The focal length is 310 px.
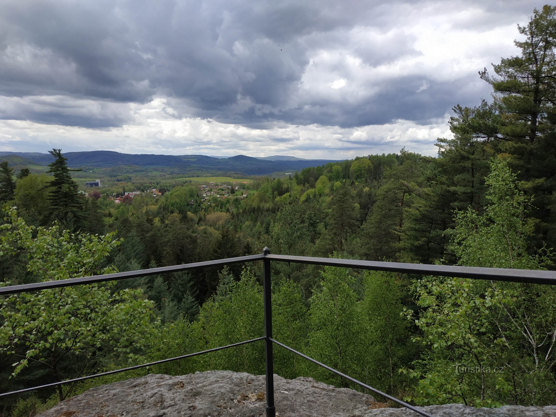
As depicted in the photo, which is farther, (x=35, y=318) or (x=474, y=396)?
(x=474, y=396)

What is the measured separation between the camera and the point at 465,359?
927 cm

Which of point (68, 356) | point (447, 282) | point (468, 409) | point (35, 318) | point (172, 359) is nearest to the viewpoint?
point (172, 359)

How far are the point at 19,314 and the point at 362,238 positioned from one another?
26.0 metres

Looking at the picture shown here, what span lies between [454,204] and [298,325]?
12695 mm

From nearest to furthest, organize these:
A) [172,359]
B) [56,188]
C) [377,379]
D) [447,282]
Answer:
[172,359], [447,282], [377,379], [56,188]

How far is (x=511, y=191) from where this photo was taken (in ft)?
38.8

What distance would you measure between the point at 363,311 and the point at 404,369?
11.4 metres

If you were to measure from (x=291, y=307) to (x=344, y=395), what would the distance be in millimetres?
19678

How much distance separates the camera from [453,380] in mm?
7539

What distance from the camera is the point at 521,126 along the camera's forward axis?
44.2ft

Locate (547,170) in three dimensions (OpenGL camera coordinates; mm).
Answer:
(11716, 1663, -13414)

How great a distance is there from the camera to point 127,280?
84.3 feet

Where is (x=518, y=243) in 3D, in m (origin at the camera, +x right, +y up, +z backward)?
(8.74, -1.27, -11.19)

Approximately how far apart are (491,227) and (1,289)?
14316 mm

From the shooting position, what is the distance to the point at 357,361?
53.5 ft

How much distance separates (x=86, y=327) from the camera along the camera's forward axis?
6004 mm

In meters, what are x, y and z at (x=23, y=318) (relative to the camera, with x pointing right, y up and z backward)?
(-4.49, -1.94, -5.42)

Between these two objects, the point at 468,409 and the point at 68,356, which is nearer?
the point at 468,409

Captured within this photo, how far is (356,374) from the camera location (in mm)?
15805

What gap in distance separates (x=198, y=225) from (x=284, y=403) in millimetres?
67762

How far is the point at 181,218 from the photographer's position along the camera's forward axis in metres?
61.5
